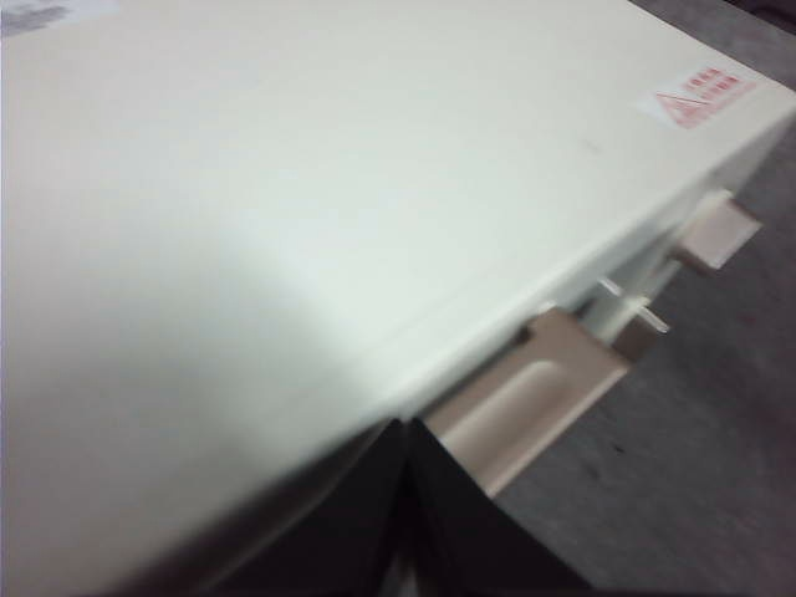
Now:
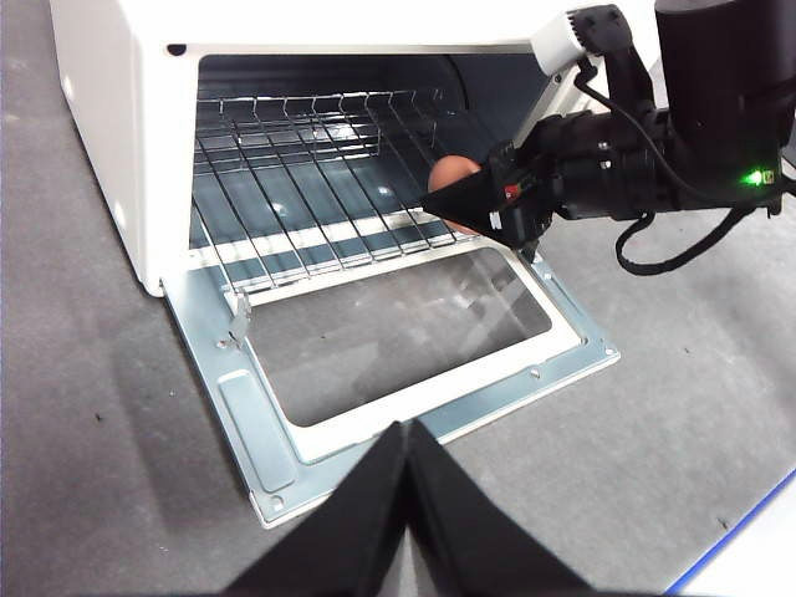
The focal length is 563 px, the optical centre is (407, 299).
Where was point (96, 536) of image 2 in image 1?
out of view
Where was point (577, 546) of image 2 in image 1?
out of view
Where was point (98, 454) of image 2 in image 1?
out of view
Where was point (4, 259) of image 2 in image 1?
out of view
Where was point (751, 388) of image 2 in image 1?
out of view
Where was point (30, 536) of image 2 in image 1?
out of view
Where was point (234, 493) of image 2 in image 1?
out of view
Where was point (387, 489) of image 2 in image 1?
on the gripper
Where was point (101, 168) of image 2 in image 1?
out of view
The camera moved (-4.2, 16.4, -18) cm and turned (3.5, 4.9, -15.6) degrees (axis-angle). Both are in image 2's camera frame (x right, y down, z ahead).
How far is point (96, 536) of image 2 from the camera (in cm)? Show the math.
Same point in image 1: out of view, so can't triangulate
Depth by eye ≈ 28.7 cm
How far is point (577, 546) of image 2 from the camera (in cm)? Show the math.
Same point in image 1: out of view, so can't triangulate
Depth by eye ≈ 37.5 cm
